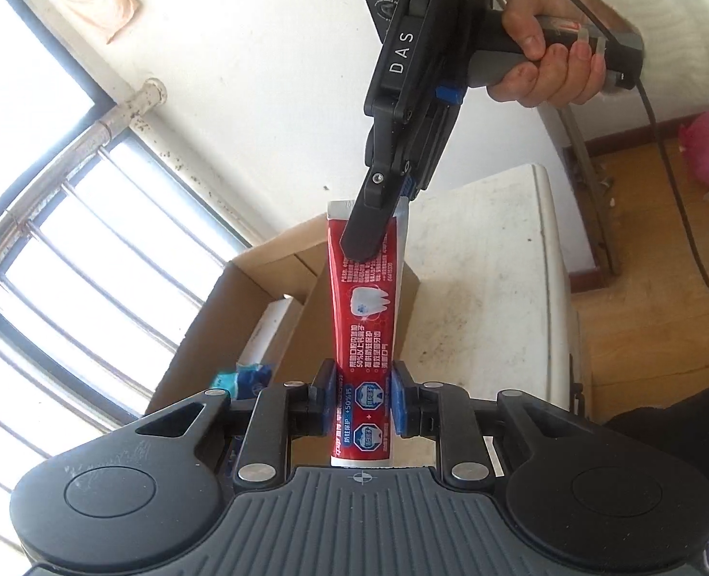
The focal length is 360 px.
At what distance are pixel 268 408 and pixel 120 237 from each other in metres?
0.831

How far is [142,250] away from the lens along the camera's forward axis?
761mm

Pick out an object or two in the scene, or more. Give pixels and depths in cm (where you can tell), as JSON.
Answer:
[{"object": "red toothpaste tube", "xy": [365, 313], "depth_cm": 14.2}, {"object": "wooden floor", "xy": [652, 303]}, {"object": "white table", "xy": [484, 265], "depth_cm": 32.5}]

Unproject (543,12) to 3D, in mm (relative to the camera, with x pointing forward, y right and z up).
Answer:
(146, 114, 167)

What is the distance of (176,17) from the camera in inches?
21.93

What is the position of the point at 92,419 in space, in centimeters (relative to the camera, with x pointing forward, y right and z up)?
(64.0, -62.6, -31.6)

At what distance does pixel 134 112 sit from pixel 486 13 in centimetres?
92.7

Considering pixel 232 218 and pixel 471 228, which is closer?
pixel 471 228

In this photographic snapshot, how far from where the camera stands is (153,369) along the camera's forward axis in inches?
30.78

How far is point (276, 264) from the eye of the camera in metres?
0.445

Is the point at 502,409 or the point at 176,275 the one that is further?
the point at 176,275

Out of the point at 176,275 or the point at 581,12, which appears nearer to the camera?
the point at 581,12

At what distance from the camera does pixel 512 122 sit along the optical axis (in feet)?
1.911

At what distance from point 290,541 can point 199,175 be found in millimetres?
1020

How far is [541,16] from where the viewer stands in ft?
0.487

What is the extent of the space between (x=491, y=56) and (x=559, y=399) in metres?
0.221

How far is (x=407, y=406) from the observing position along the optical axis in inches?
4.02

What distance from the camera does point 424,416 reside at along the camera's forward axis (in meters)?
0.099
